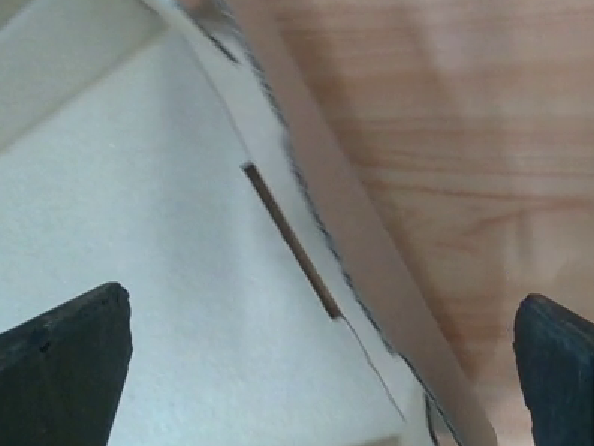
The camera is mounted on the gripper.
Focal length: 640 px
- point <109, 237> distance to camera (mm): 205
- point <234, 160> distance to camera (mm): 182
- point <545, 108> depth (from camera) (mm): 144
- nearer of point <5, 392> and point <219, 303>: point <5, 392>
- distance between point <5, 392> and point <409, 141> (mm): 105
- point <403, 213> depth value (mm): 167
- point <409, 141> camera distance (mm): 161
